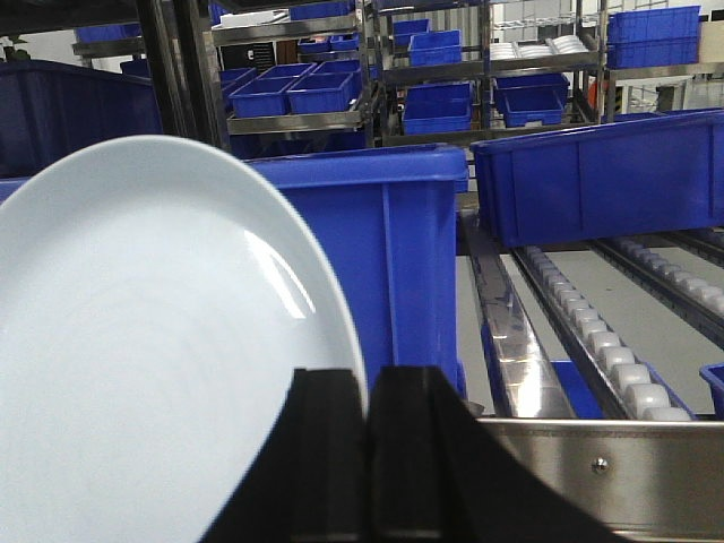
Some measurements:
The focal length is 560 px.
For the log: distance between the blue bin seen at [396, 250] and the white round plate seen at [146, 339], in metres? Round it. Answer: 0.17m
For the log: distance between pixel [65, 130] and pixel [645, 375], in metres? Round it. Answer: 0.81m
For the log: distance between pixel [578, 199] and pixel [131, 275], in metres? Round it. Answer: 0.83m
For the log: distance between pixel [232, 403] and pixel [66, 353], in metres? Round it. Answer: 0.06m
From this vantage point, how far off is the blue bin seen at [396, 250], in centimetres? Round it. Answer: 31cm
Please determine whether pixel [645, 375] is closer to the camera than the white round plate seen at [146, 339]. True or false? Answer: false
